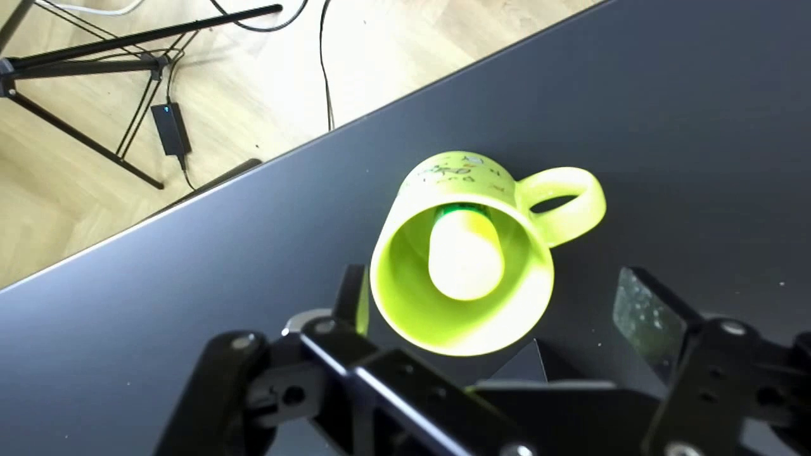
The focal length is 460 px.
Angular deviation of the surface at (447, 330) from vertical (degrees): 15 deg
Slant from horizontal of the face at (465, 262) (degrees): 32 deg
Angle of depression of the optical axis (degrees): 68 deg
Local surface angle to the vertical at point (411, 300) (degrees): 4 deg
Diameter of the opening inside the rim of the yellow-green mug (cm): 7.8 cm
